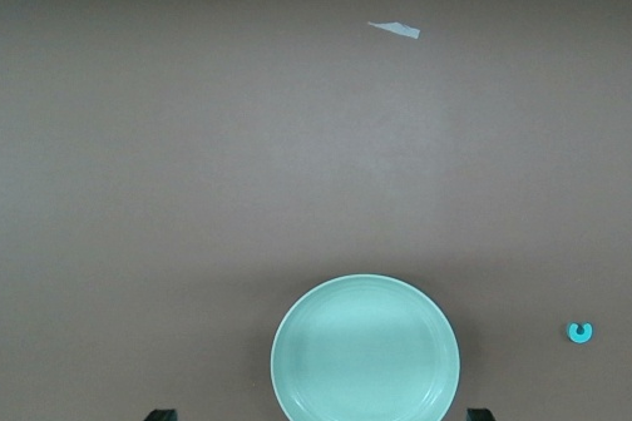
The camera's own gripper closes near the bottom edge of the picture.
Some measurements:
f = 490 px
[request] How far left or right of the fingertips is the green plate at 365,363 in cm? A rough figure will do. Spell it out.
[reply] Two centimetres to the right.
[request] How far does the green plate at 365,363 lie from the point of view of this shot in cm? A rough figure will do. Spell it out.
[reply] Fifty-three centimetres.
